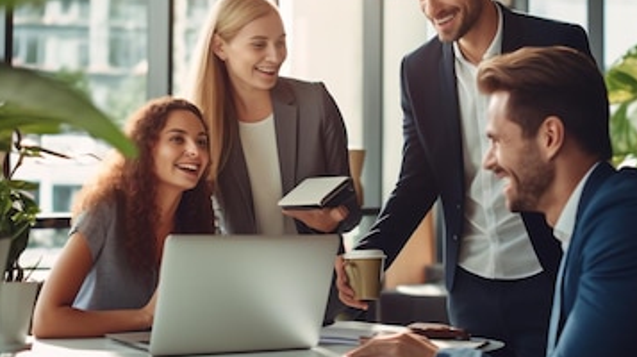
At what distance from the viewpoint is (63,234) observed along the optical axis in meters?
5.33

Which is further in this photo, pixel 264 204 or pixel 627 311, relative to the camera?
pixel 264 204

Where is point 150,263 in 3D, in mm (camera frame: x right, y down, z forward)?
(-377, 191, 2517)

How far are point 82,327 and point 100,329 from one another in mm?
35

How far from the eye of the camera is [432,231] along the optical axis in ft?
20.4

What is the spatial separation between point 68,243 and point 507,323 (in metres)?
1.03

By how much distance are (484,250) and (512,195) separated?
0.83m

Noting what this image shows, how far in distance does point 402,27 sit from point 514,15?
3.71 meters

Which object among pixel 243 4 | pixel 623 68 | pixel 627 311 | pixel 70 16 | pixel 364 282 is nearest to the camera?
pixel 627 311

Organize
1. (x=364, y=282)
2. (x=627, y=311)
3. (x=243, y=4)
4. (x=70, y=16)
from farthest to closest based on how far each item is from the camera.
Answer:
(x=70, y=16) > (x=243, y=4) > (x=364, y=282) > (x=627, y=311)

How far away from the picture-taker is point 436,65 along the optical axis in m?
2.95

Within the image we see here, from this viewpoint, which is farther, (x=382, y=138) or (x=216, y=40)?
(x=382, y=138)

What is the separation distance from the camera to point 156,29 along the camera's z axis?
478 cm

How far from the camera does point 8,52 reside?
4060 mm

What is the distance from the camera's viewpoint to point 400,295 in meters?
5.07

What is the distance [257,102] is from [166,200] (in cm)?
47

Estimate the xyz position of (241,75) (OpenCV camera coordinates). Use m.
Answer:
(-0.19, -0.26, 2.83)

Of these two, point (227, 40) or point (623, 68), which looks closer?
point (227, 40)

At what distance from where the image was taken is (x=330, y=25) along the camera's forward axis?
6373 mm

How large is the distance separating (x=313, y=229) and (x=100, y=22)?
25006mm

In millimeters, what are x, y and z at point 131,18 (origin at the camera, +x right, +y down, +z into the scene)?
(-4411, -3763, 26159)

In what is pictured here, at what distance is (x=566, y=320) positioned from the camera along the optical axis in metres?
1.86

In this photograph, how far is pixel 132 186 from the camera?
253 centimetres
